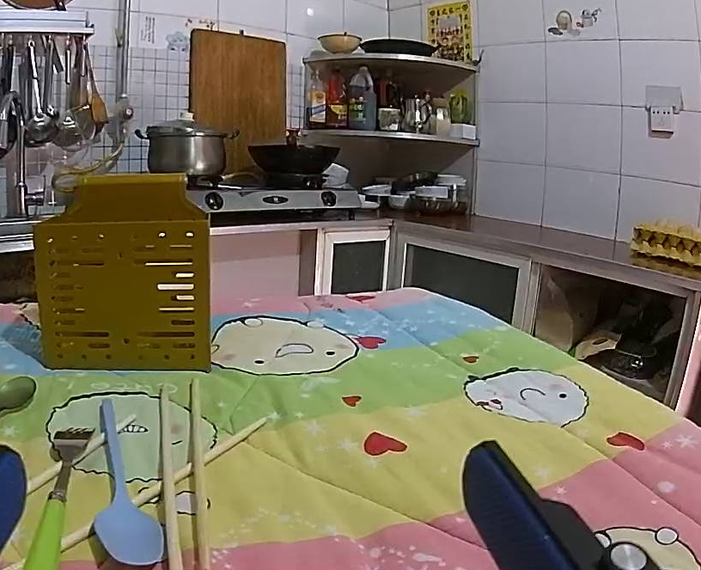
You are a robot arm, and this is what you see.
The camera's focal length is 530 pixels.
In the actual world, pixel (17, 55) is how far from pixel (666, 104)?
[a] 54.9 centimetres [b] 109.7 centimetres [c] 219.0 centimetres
[c] 219.0 centimetres
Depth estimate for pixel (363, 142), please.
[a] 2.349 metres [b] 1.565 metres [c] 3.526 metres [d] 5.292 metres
[a] 2.349 metres
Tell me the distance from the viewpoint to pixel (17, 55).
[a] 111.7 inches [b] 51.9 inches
[b] 51.9 inches
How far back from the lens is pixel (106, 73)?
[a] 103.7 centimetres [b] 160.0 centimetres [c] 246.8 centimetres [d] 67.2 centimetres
[b] 160.0 centimetres
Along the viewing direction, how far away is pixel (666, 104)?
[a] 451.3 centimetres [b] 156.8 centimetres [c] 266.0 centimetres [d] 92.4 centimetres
[b] 156.8 centimetres
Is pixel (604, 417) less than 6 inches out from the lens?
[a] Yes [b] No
[b] No
